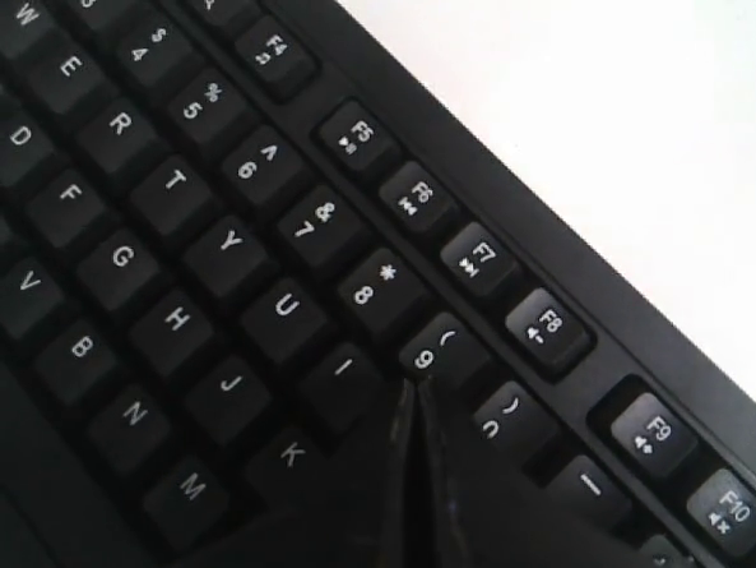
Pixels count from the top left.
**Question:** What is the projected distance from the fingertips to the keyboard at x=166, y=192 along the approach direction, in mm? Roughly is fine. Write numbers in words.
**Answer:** thirty-seven millimetres

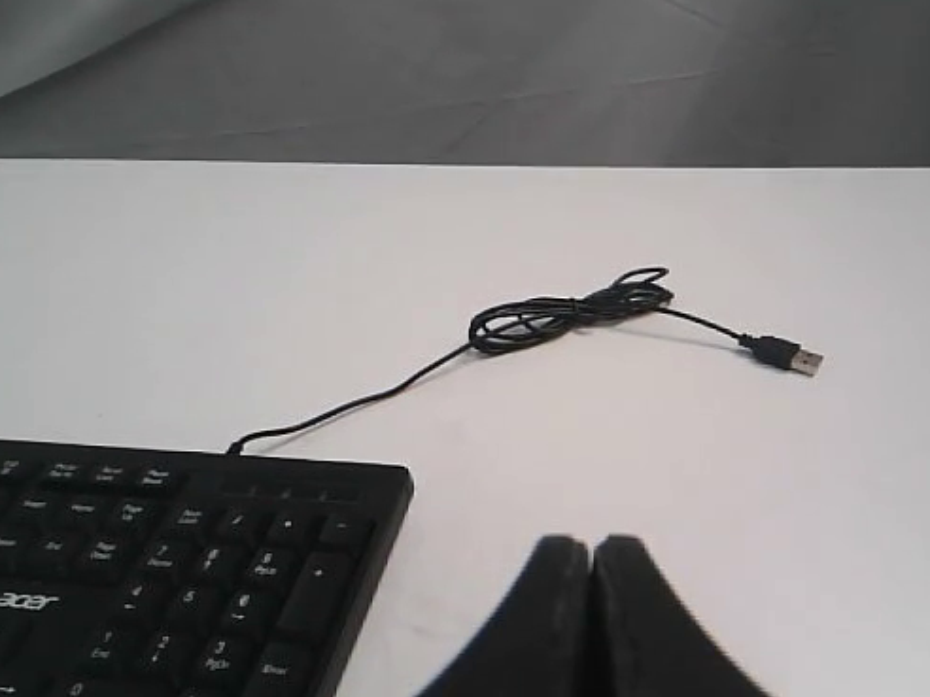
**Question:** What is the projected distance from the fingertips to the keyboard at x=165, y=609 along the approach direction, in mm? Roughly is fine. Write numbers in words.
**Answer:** one hundred seventy-three millimetres

